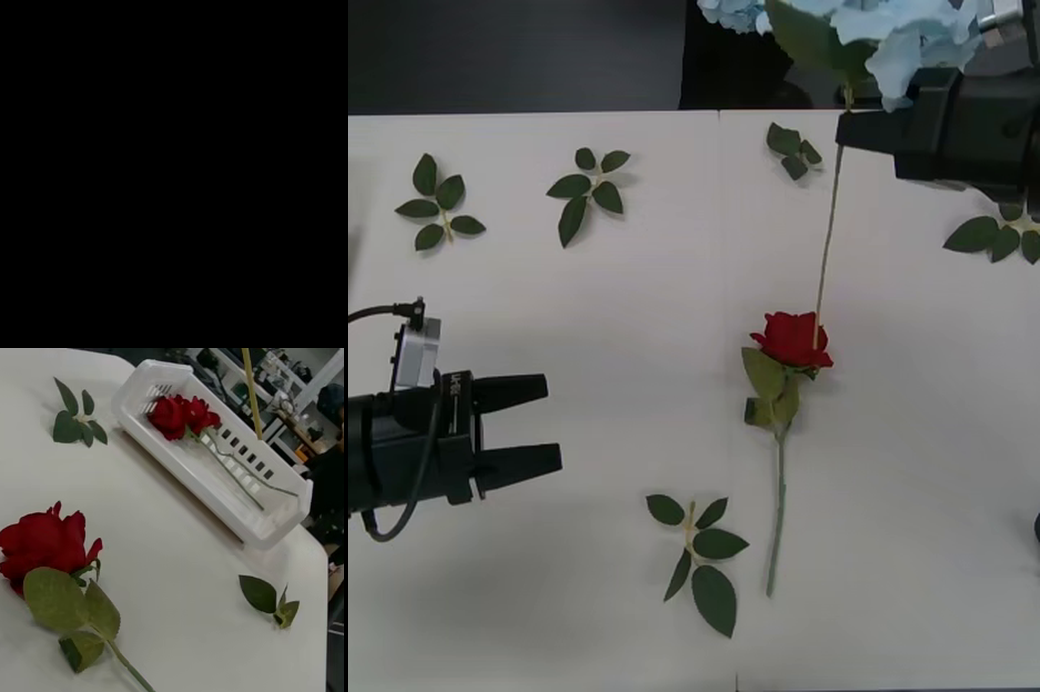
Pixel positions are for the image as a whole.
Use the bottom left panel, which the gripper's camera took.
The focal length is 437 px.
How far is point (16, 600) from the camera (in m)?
0.360
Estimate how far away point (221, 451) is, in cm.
94.4
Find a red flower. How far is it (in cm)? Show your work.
Position in the image: (43, 541)
Opposite edges: (33, 514), (55, 568)
Size in the image = √((55 − 33)² + (568 − 514)²) = 58 px
Physical size ≈ 5.0 cm
Distance = focal length × physical size ÷ size in the image = 437 × 5.0 ÷ 58 = 37.7 cm
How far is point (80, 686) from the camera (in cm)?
34.2
